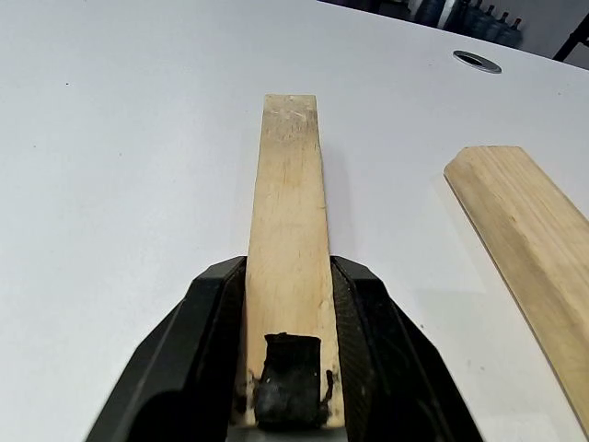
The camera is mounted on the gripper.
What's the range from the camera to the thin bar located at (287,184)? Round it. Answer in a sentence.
Along the camera's viewing axis, the thin bar located at (287,184) is 11 cm out.
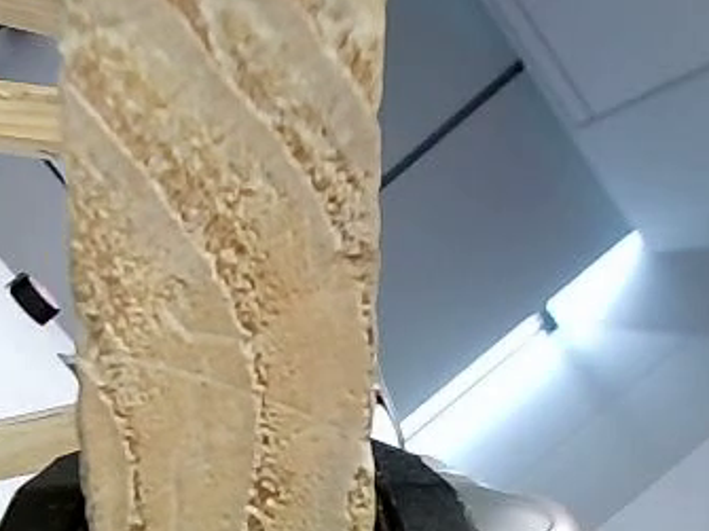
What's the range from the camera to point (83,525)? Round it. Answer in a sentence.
Along the camera's viewing axis, point (83,525) is 6 cm out.
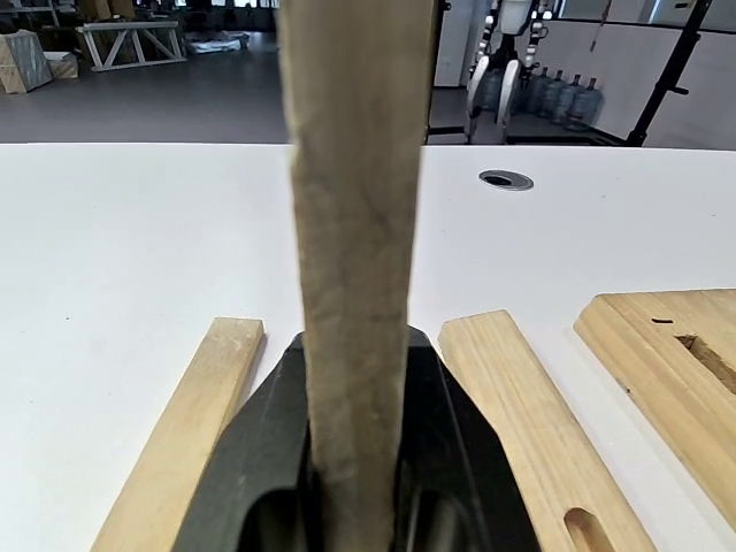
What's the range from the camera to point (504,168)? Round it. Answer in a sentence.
Along the camera's viewing axis, point (504,168) is 42 cm out.
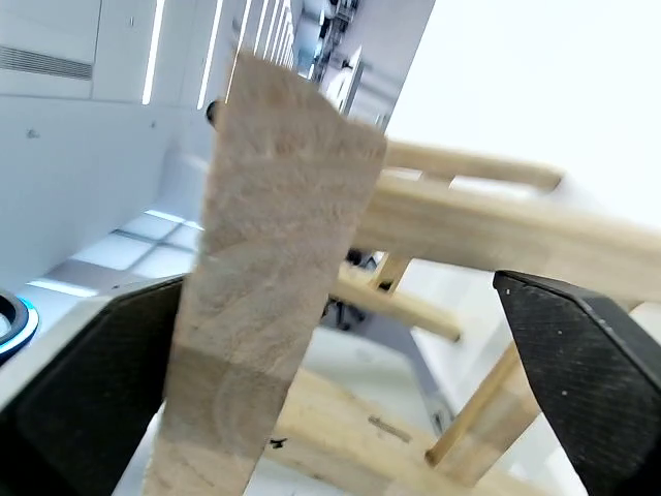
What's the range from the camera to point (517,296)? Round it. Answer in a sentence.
Along the camera's viewing axis, point (517,296) is 9 cm out.
